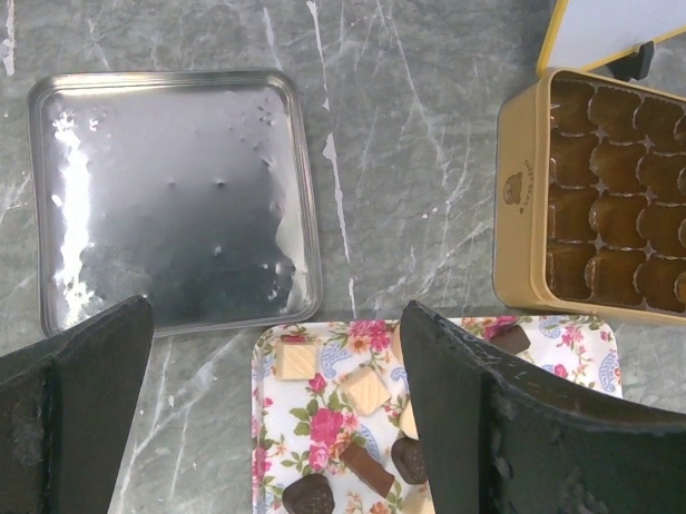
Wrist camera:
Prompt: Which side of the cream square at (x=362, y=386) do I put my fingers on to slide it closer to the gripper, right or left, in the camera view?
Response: right

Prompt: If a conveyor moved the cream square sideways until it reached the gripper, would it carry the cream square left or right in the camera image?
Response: left

